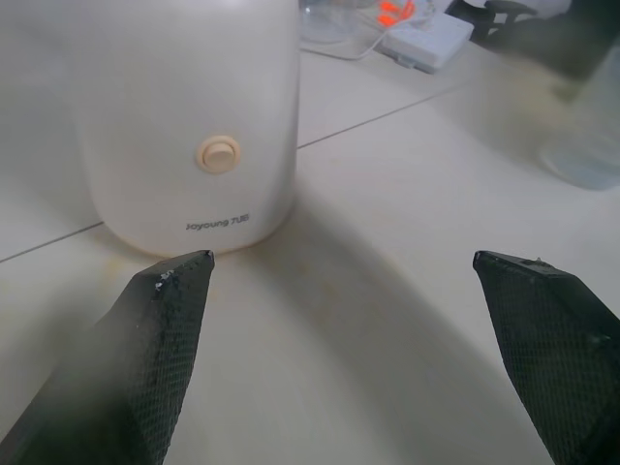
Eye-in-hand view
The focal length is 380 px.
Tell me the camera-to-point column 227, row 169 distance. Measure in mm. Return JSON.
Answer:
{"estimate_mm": 197}
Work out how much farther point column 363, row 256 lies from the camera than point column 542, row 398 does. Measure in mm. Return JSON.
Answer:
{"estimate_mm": 186}
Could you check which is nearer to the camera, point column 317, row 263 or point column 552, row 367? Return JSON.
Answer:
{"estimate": "point column 552, row 367"}
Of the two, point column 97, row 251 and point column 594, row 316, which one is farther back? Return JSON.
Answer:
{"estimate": "point column 97, row 251"}
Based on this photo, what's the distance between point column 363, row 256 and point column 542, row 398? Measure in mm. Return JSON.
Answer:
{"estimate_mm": 187}
